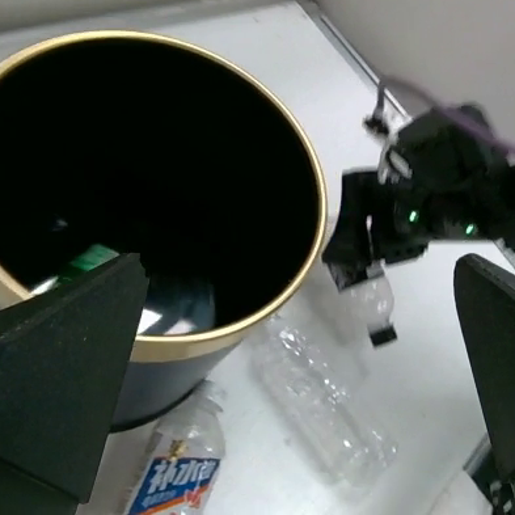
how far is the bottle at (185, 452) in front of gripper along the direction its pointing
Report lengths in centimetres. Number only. 2.6
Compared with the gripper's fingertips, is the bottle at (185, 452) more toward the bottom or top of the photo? bottom
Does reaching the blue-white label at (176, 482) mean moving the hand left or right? left
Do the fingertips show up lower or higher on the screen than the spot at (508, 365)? higher
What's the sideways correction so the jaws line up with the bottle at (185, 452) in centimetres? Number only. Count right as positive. -10.3
